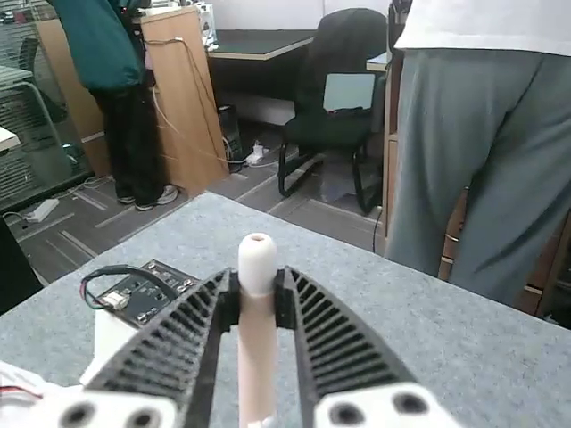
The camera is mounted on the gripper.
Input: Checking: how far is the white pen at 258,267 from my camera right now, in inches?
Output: 4.9 inches
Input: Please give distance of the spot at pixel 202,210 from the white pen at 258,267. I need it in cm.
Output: 62.6 centimeters
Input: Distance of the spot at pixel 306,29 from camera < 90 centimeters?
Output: No
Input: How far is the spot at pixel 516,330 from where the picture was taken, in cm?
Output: 46.4 centimeters
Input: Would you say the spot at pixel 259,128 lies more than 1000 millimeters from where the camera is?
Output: Yes
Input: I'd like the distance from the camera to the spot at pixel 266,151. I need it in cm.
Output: 247.0 centimeters
